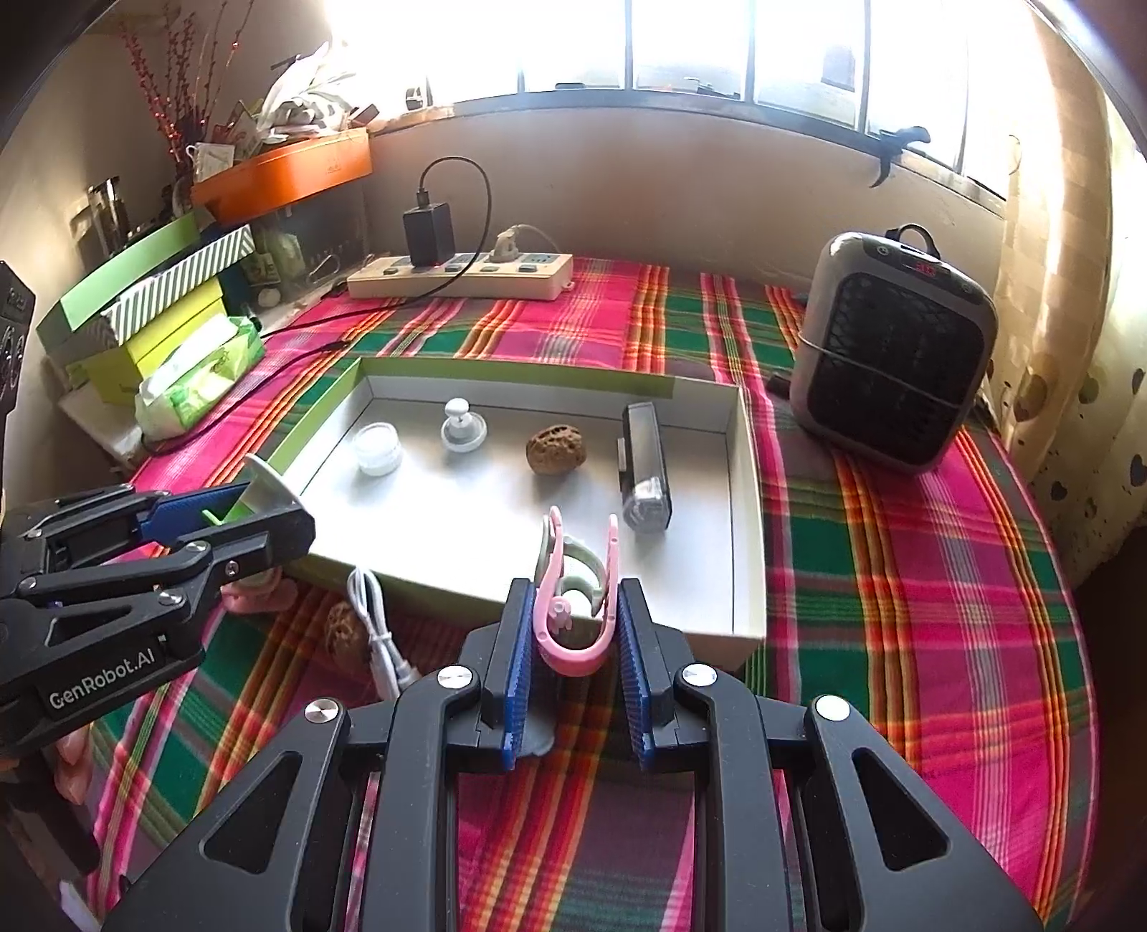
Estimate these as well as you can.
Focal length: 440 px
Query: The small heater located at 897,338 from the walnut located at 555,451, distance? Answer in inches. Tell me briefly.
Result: About 7.6in.
